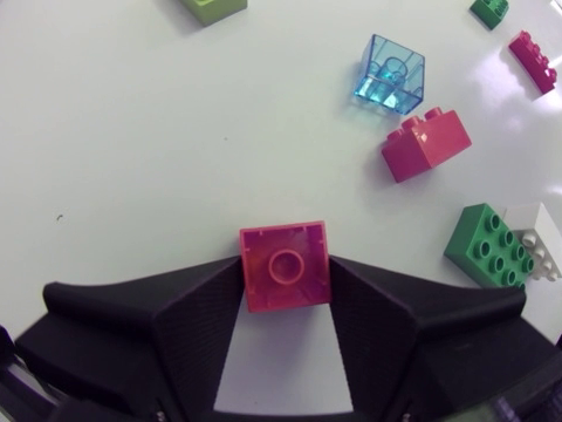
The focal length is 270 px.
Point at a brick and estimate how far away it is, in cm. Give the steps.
Location: (286, 266)
Opposite edges: (281, 225), (290, 309)
Span in pixels = √((290 − 281)² + (309 − 225)²) = 84 px
Actual span ≈ 3.2 cm
Distance from the camera = focal length × actual span / span in pixels = 270 × 3.2 / 84 = 10.3 cm
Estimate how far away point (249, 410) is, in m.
0.10
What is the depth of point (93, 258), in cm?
10.8
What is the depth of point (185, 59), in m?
0.13
